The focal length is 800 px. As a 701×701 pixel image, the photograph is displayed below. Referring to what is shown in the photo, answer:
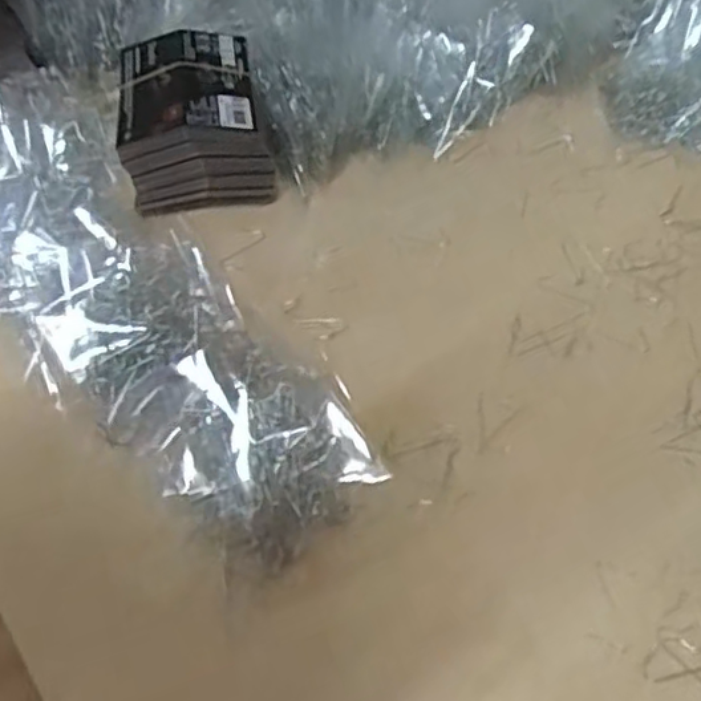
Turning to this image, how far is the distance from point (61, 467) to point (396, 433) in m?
0.152

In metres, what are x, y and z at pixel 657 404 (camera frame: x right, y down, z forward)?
(0.151, 0.025, 0.393)

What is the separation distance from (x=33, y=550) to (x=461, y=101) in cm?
34.9

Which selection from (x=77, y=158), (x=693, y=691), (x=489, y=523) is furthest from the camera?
(x=77, y=158)

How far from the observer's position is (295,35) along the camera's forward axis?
0.502m

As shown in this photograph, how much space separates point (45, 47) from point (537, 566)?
452 millimetres

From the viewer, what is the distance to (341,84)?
0.482 meters

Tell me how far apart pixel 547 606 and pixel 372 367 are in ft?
0.443

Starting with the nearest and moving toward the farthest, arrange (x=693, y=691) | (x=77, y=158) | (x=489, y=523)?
(x=693, y=691)
(x=489, y=523)
(x=77, y=158)

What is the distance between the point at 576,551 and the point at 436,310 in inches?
5.53

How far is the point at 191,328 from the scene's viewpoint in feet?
1.295

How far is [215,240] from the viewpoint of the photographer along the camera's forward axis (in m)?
0.457

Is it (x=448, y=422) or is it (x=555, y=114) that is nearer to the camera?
(x=448, y=422)

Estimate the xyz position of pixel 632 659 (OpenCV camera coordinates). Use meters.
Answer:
(0.110, 0.118, 0.327)

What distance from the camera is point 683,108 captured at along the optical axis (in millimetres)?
511

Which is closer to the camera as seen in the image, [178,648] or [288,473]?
[178,648]

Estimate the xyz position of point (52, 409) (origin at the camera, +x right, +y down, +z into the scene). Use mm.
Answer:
(-140, 26, 393)

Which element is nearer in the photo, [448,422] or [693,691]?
[693,691]

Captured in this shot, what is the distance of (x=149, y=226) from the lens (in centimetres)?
46.8

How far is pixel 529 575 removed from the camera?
346 mm

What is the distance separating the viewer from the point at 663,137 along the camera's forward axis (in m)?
0.508

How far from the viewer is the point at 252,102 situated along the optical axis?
453 mm

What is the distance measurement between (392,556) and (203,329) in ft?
0.455
